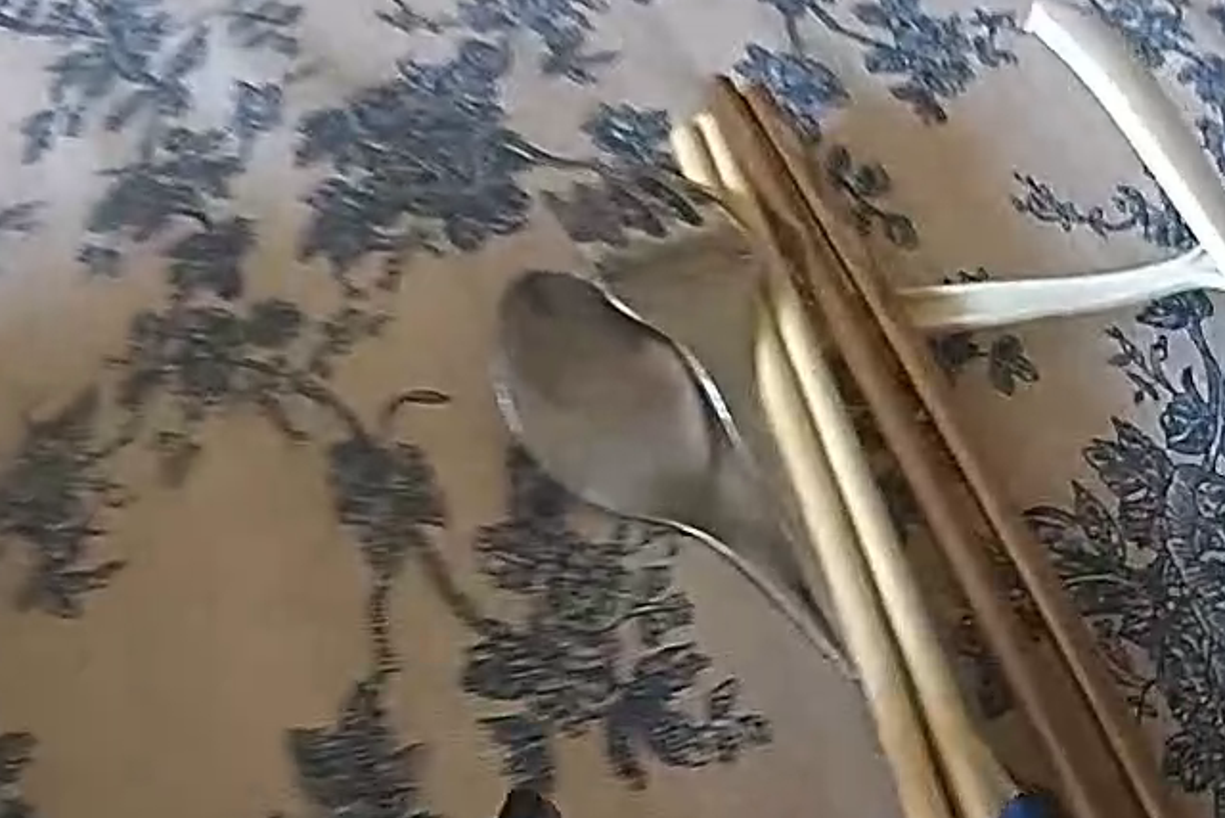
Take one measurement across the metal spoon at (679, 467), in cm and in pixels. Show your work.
Physical span ≈ 2.4 cm
Edge pixels: (641, 522), (727, 400)
Span in the image = √((727 − 641)² + (522 − 400)²) = 149 px
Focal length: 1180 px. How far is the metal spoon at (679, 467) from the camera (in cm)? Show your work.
Depth = focal length × physical span ÷ span in the image = 1180 × 2.4 ÷ 149 = 19.0 cm
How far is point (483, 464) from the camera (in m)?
0.183
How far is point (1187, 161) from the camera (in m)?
0.171
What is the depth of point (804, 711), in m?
0.165
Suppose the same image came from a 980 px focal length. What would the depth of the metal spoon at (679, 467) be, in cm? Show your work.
Depth = focal length × physical span ÷ span in the image = 980 × 2.4 ÷ 149 = 15.8 cm
